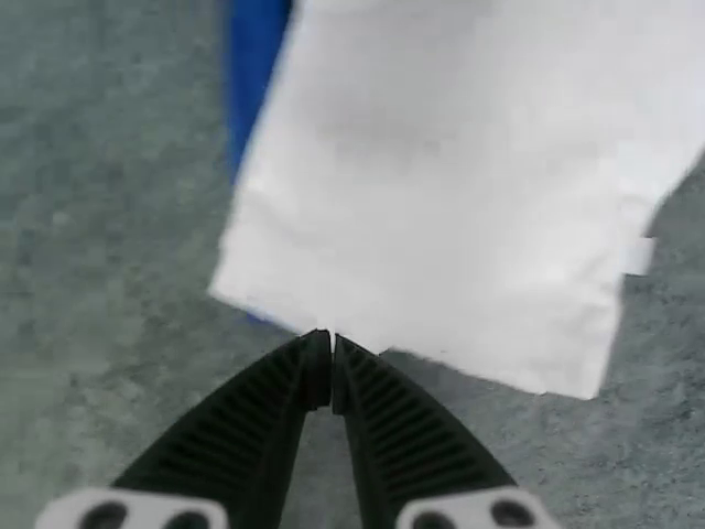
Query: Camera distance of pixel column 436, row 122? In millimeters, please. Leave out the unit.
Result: 198
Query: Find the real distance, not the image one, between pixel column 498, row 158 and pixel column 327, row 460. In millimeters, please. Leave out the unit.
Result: 162
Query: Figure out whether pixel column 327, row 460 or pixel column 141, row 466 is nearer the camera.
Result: pixel column 141, row 466
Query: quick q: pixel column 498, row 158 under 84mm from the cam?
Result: No
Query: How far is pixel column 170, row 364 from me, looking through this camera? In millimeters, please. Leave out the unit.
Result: 232
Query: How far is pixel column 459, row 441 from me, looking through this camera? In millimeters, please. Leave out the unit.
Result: 92
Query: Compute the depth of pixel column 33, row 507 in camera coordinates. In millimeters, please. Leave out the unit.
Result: 253
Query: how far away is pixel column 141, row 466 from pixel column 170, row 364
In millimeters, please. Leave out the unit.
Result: 158
